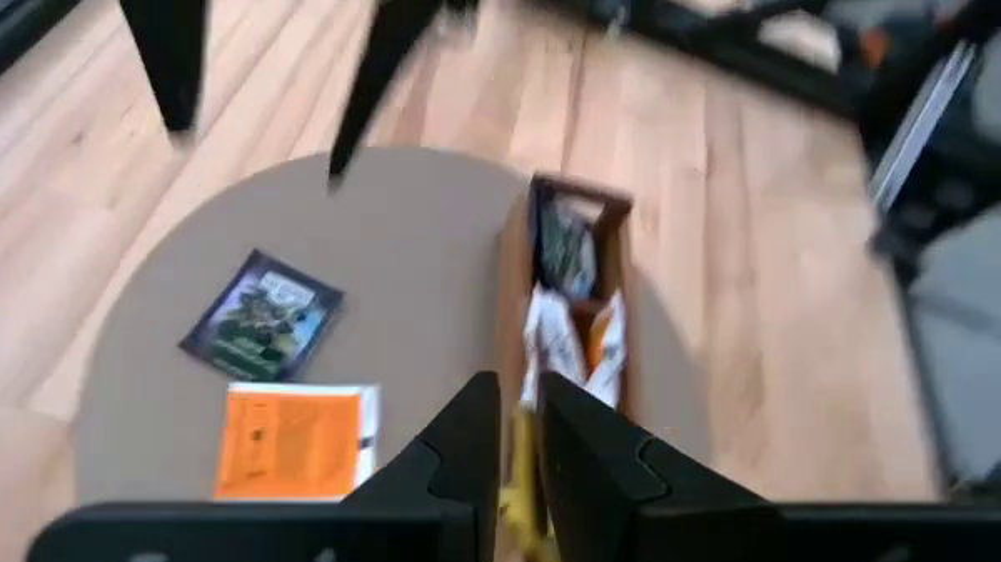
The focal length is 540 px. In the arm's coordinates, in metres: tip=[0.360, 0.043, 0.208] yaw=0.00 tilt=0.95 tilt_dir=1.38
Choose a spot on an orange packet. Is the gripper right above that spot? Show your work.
Orange packet: pixel (297, 427)
Spot straight below the gripper: (388, 553)
Offset right in the image ≈ -0.056 m
Offset up in the image ≈ 0.060 m
Image right, in the arm's axes = (cos(yaw), sin(yaw)) = (cos(0.00), sin(0.00)) = (1.000, 0.000)
Image up, in the arm's axes = (-sin(yaw), cos(yaw)) = (0.000, 1.000)
Move = offset right * image right + offset up * image up = -0.056 * (1.000, 0.000) + 0.060 * (0.000, 1.000) = (-0.056, 0.060) m
New position = tip + move = (0.360, 0.043) + (-0.056, 0.060) = (0.304, 0.103) m
Distance to move = sqrt((-0.056)^2 + 0.060^2) = 0.082 m
Lined up (within 0.02 m)? 0.082 >= 0.02, so no
